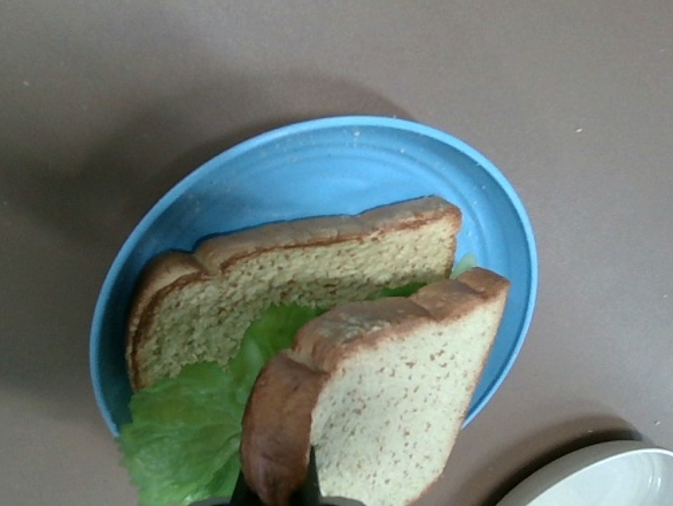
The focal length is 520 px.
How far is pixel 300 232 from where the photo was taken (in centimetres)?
20.2

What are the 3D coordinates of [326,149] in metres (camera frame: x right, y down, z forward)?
(-0.004, -0.039, 0.200)

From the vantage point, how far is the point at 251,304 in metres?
0.20

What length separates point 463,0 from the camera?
0.20 meters

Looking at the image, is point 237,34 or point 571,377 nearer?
point 237,34

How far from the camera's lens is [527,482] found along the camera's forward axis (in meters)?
0.35

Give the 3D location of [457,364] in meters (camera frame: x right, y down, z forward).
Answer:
(0.046, 0.042, 0.197)

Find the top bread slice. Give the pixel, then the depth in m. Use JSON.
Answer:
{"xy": [384, 401], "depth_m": 0.176}

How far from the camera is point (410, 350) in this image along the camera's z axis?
175 millimetres

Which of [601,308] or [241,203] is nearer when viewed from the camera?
[241,203]

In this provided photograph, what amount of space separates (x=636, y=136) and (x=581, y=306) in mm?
98

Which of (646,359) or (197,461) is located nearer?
(197,461)

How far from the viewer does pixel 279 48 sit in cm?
18.6

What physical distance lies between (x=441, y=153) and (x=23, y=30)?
0.484 ft

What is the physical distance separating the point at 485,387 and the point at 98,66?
0.744 ft

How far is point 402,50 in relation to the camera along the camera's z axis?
0.661 ft

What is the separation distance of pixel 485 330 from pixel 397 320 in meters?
0.05

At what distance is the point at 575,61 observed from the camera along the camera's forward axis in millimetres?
229
